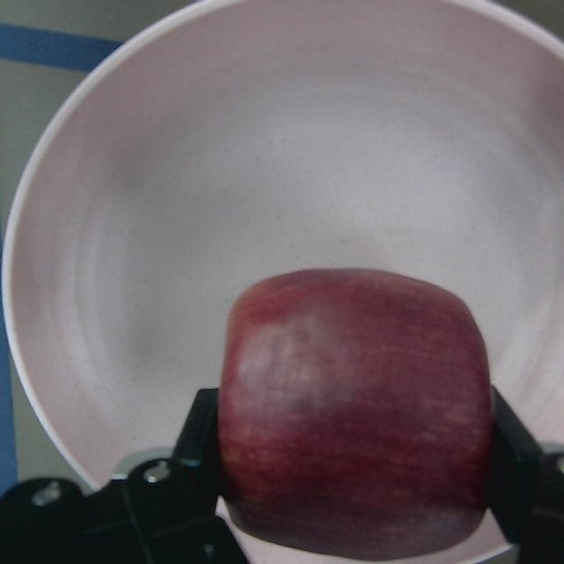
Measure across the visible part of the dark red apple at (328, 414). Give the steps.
True size ≈ 6.0 cm
Edges: (219, 414), (491, 414)
Size in the image = 491 - 219 = 272 px
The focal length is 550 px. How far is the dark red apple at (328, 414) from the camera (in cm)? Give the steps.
Depth = focal length × true size / size in the image = 550 × 6.0 / 272 = 12.1 cm
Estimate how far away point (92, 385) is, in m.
0.186
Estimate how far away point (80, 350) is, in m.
0.181
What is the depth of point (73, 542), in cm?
9.6
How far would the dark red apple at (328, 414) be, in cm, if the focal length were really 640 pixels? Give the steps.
Depth = focal length × true size / size in the image = 640 × 6.0 / 272 = 14.1 cm
